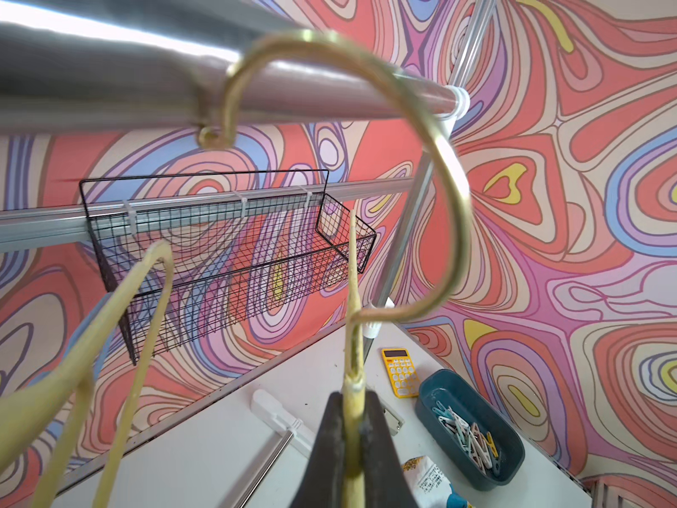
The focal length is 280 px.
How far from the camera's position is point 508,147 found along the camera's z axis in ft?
2.236

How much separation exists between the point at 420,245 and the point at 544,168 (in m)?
0.391

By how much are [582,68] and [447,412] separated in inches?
31.41

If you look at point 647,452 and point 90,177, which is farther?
point 647,452

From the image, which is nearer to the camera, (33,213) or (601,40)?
(33,213)

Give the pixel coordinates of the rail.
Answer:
[115, 88]

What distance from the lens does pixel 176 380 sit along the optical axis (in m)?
0.604

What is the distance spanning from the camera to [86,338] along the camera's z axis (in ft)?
0.267

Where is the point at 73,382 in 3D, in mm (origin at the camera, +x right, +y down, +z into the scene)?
(-63, 29, 71)

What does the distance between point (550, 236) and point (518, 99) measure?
31.1 centimetres

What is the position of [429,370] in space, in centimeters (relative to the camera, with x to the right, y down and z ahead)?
(27.7, 33.0, 85.5)

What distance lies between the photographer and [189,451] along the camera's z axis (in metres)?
0.575

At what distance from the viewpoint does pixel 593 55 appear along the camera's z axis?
539mm

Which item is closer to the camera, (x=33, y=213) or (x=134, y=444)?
(x=33, y=213)

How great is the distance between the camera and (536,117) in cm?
62.7

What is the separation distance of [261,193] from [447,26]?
563 millimetres

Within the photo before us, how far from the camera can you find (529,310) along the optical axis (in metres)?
0.721

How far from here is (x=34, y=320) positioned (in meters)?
0.388
